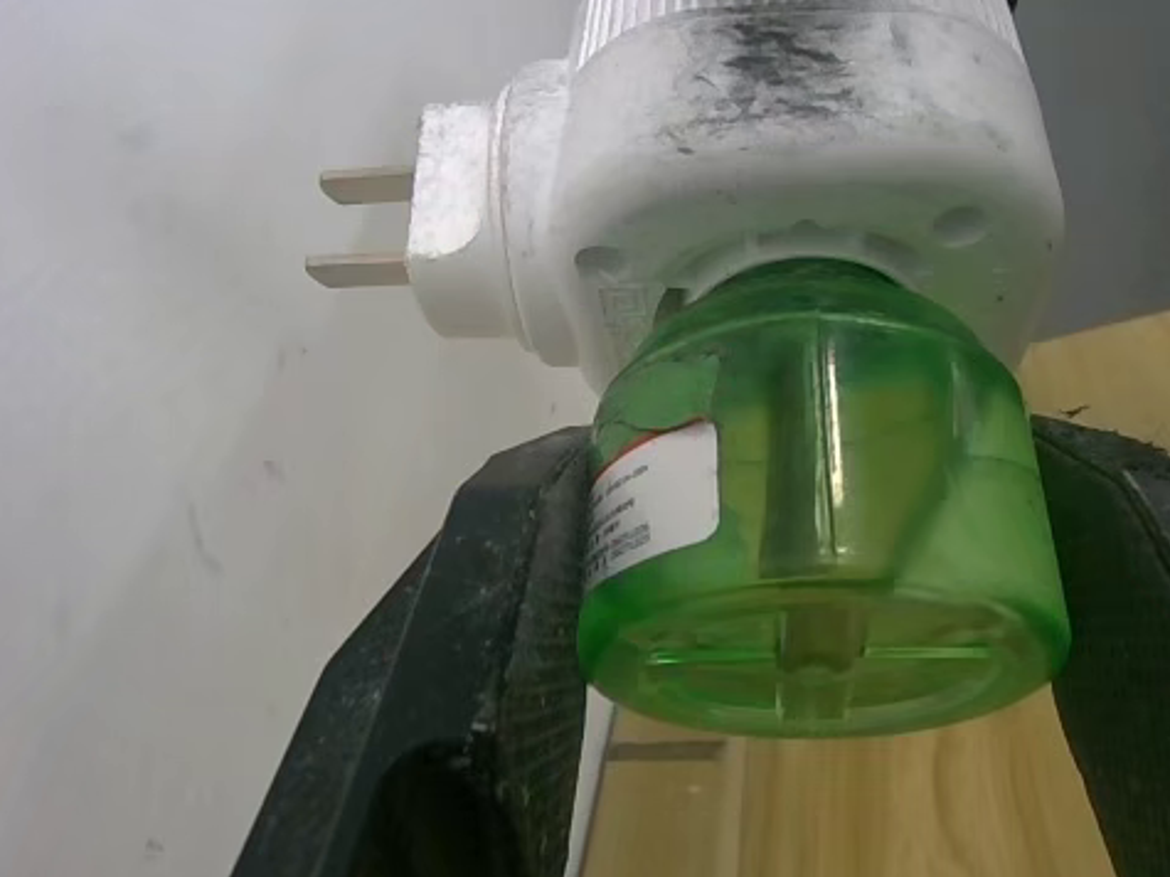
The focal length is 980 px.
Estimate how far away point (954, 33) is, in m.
0.09
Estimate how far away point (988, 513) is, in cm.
7.4
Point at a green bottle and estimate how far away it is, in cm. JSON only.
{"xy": [821, 548], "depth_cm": 7.0}
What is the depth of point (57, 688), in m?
0.20
